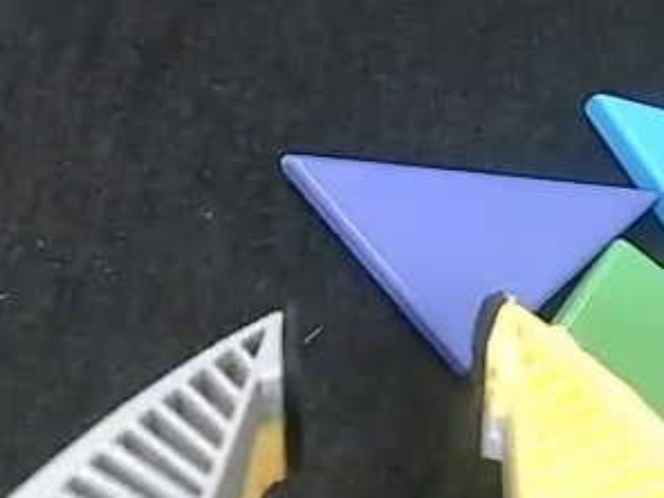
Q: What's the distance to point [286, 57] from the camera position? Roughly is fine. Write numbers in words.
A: nineteen centimetres
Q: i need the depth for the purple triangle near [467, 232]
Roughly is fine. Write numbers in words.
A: seventeen centimetres
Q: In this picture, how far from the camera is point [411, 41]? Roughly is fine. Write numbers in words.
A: nineteen centimetres
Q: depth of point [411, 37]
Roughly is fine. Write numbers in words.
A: nineteen centimetres
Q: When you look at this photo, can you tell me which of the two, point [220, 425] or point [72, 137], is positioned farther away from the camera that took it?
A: point [72, 137]
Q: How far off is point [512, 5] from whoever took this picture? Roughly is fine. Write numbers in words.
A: nineteen centimetres
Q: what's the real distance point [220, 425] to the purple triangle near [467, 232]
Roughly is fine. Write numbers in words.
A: seven centimetres
